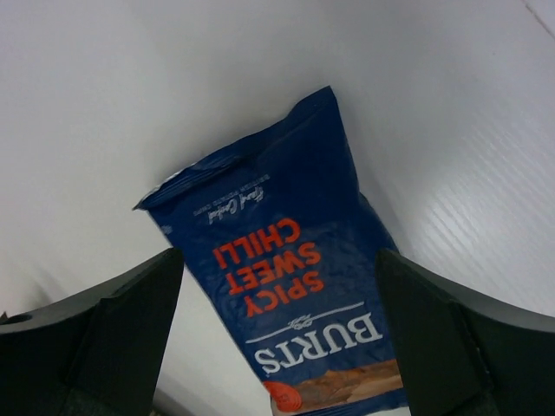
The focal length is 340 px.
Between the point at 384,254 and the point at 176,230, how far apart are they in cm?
12.5

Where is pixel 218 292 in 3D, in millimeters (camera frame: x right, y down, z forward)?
(-38, 49, 206)

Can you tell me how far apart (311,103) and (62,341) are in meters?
0.148

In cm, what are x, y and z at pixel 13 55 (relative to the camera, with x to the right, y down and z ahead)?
(-17.7, -10.4, 22.3)

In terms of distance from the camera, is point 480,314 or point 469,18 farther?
point 469,18

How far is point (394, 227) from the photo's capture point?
0.193 meters

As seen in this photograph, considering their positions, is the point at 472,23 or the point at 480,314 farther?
the point at 472,23

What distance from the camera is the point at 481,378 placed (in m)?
0.071

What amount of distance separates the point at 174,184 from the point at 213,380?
0.549 feet

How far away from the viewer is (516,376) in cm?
6.1

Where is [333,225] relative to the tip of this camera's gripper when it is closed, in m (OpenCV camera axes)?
(0.029, -0.012, 0.026)

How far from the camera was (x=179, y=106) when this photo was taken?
20.3 cm

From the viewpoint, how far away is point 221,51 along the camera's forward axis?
0.613ft

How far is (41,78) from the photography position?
0.731ft

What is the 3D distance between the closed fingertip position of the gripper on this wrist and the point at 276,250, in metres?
0.036

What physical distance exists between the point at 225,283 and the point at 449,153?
143mm

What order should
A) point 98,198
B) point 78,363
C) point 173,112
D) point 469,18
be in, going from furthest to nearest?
point 98,198 → point 173,112 → point 469,18 → point 78,363

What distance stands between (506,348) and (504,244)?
0.141 metres

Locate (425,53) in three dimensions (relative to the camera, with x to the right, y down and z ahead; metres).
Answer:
(0.070, -0.076, 0.162)

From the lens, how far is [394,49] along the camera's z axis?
0.541 ft

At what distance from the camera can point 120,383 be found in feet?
0.302

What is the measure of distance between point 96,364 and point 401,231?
160 mm

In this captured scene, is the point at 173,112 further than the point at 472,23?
Yes

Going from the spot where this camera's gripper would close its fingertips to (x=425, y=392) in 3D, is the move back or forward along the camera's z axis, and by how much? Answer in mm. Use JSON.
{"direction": "back", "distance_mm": 50}

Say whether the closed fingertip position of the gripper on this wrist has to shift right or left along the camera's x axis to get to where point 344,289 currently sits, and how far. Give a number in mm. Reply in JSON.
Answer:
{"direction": "right", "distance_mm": 37}

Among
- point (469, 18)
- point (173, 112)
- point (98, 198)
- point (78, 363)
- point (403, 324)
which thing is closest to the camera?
point (78, 363)

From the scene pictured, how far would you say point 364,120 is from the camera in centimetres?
17.9
